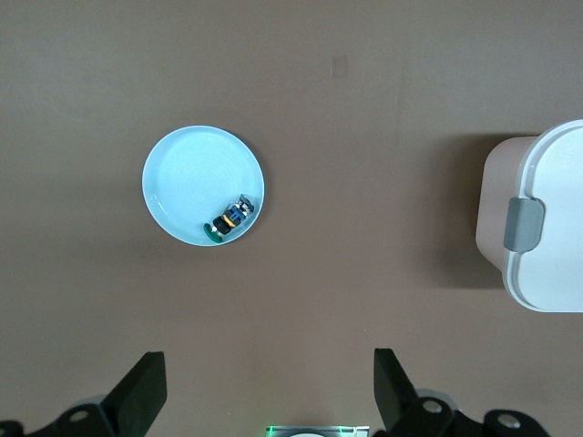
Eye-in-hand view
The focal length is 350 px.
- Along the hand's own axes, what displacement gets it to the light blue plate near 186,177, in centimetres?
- 15.9 cm left, 9.9 cm up and 39.6 cm forward.
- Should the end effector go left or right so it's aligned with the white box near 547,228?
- Right.
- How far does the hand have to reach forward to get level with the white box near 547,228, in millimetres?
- About 250 mm.
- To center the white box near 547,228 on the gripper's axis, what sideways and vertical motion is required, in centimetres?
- 30.6 cm right and 3.3 cm up.
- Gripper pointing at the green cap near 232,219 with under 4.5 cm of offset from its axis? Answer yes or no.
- No.
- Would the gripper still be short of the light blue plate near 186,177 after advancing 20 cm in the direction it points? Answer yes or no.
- Yes.
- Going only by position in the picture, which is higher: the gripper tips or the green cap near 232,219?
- The green cap near 232,219.
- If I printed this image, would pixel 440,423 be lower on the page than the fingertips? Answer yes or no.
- Yes.
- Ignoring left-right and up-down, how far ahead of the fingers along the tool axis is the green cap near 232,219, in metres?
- About 0.371 m.
